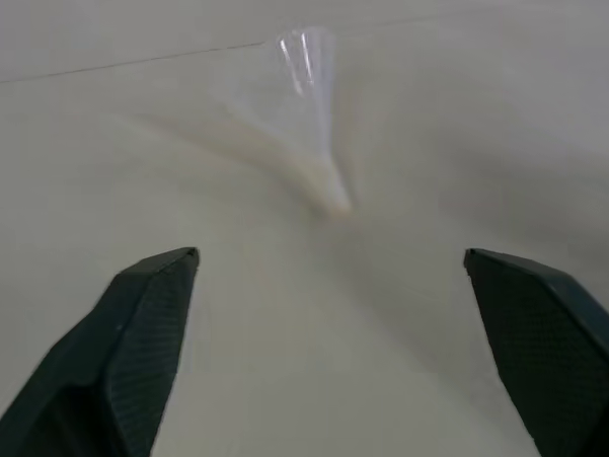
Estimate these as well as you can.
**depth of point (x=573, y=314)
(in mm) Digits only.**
63

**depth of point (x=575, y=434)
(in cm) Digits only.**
6.2

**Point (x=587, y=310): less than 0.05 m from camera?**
no

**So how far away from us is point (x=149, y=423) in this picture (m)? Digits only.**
0.068

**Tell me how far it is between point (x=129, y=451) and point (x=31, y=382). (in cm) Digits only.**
1.8

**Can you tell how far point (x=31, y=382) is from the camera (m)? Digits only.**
0.056

